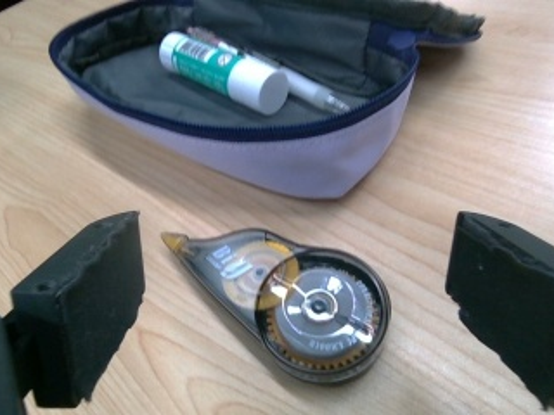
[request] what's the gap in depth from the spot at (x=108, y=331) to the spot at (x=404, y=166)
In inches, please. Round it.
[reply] 5
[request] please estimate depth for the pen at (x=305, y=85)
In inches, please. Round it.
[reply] 9
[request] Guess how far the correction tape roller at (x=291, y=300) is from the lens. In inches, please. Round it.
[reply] 5
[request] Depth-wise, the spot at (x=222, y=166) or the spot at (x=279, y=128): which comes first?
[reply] spot at (x=279, y=128)
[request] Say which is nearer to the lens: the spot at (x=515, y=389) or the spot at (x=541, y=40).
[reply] spot at (x=515, y=389)
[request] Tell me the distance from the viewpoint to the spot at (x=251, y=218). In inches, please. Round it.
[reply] 7
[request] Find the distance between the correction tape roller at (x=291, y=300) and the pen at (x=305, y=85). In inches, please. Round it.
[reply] 5
